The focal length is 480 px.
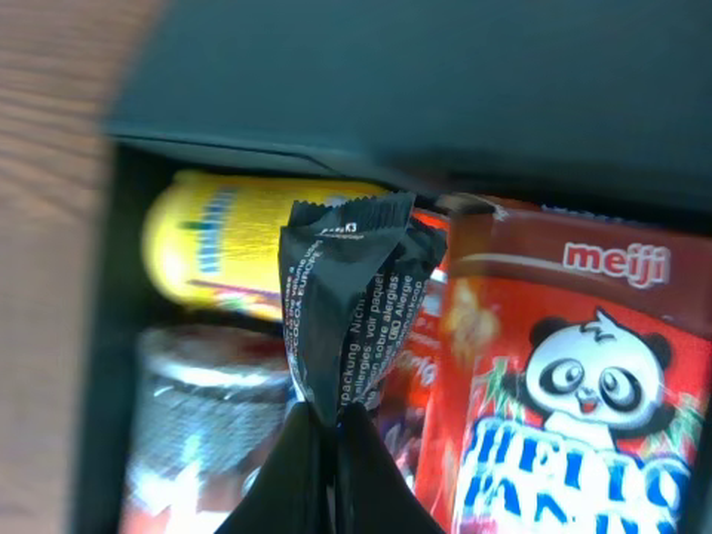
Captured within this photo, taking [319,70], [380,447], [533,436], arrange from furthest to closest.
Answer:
[319,70] → [533,436] → [380,447]

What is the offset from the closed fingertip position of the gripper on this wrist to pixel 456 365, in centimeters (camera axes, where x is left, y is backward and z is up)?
(-3.2, -3.4, 0.8)

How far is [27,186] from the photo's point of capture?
27.4 centimetres

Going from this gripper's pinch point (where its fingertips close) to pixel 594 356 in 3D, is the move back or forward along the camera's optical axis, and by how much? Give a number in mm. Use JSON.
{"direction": "forward", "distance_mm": 20}

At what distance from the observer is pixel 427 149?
0.424 feet

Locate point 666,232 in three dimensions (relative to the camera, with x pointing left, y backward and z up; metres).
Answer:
(-0.072, -0.115, 0.008)

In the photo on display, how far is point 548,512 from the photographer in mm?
121

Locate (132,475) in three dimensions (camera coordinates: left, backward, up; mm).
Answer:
(85, -178, -80)

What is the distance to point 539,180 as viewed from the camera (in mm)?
122

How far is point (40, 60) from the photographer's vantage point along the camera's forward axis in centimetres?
26.8

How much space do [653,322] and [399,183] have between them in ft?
0.25

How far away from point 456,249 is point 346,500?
0.08m

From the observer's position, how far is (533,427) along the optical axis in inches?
4.73

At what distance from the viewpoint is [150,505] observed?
0.17m

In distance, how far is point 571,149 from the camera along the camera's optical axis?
12.1cm

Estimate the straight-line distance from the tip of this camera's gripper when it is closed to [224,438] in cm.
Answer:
8.6

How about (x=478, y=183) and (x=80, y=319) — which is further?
(x=80, y=319)

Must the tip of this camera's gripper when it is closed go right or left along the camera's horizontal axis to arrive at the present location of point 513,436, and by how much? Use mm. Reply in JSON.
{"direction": "right", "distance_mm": 45}

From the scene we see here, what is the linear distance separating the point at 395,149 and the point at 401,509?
0.10m

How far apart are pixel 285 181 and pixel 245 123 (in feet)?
0.11

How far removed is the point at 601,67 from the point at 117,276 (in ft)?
0.55

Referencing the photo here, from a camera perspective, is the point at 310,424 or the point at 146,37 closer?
the point at 310,424

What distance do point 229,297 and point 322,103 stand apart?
0.08 m

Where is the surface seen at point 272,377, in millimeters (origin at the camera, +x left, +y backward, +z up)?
(30, -170, -39)

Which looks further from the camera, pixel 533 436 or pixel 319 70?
pixel 319 70

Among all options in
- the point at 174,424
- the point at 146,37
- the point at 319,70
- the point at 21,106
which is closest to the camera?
the point at 319,70

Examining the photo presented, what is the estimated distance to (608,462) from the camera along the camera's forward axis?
0.12 meters
